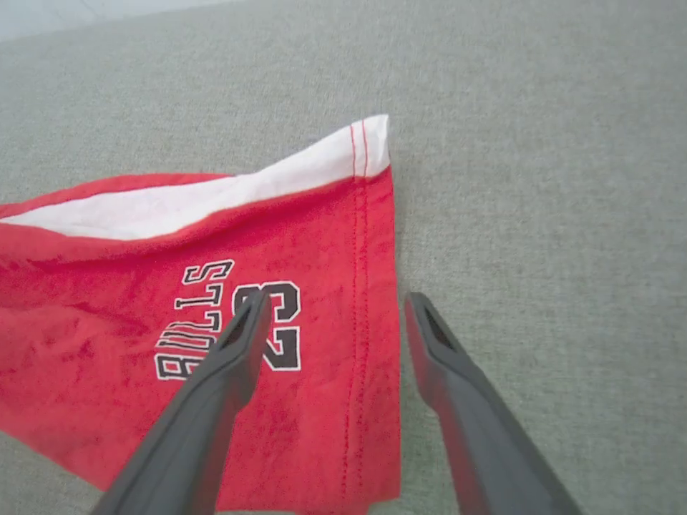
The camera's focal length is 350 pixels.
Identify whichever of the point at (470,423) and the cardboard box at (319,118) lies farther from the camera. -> can't see any cardboard box
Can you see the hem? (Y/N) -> Y
